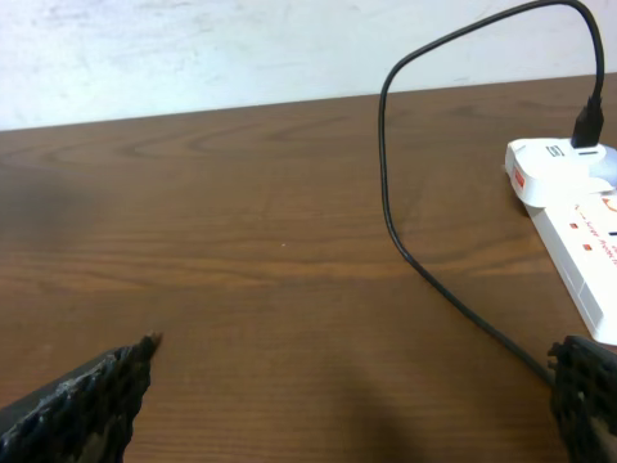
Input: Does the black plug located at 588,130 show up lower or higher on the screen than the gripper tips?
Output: higher
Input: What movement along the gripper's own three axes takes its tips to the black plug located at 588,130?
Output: right 17.4 cm / up 1.4 cm / forward 22.1 cm
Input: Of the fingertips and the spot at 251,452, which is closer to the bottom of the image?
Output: the spot at 251,452
